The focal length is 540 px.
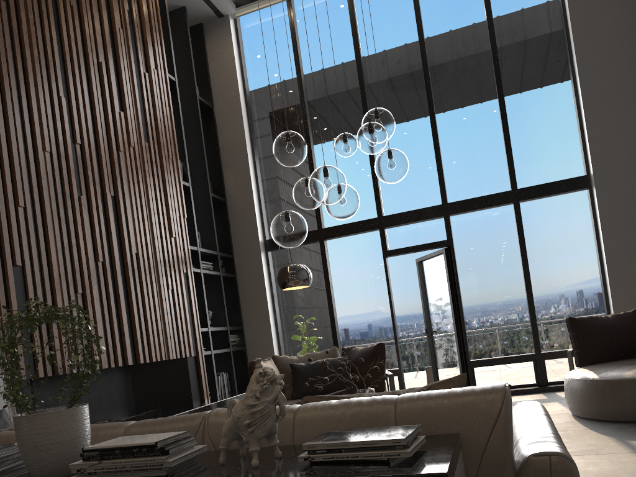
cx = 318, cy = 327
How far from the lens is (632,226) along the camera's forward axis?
6216 millimetres

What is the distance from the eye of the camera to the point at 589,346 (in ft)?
17.3

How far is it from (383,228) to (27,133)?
4368 mm

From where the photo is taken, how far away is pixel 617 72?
6.23 m

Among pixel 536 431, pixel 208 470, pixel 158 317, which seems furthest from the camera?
pixel 158 317

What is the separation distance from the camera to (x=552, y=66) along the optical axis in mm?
6685

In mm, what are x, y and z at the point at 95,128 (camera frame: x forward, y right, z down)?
(5058, -2066, -1843)

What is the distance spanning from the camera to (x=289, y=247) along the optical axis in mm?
3426

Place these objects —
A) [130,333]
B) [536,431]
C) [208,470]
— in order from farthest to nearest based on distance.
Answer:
1. [130,333]
2. [536,431]
3. [208,470]

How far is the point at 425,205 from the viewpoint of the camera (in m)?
7.20

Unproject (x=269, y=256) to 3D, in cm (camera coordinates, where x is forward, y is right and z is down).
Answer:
(785, -70, -101)

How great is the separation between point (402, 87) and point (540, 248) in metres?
2.80

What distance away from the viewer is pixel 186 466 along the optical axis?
1562mm

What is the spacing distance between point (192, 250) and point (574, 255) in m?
4.71

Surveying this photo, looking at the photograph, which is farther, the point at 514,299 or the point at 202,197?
the point at 202,197

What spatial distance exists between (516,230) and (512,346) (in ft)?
4.81

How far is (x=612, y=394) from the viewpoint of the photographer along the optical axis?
441 centimetres

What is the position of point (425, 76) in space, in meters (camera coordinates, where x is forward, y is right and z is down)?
(7.06, 1.39, -3.25)

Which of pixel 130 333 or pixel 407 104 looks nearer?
pixel 130 333

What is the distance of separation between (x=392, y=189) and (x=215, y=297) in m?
2.80

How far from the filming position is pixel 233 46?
25.3 ft

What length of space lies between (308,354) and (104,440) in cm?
423

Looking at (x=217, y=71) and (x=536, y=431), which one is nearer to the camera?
(x=536, y=431)
